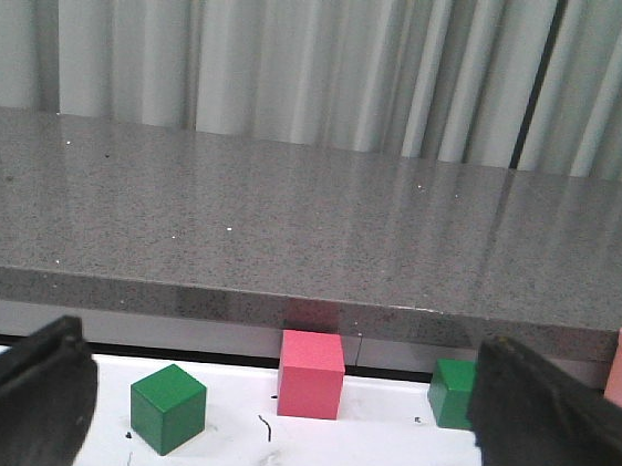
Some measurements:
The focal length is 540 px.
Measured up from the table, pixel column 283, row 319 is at 0.06 m.
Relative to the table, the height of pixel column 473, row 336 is 0.07 m.
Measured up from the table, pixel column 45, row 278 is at 0.08 m.
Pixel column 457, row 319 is 0.09 m above the table.
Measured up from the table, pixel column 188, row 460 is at 0.00 m.
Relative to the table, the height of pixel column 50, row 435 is 0.31 m.
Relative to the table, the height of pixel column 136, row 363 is 0.00 m.
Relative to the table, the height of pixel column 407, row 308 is 0.09 m.
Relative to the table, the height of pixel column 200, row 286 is 0.09 m.
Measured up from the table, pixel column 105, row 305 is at 0.06 m.
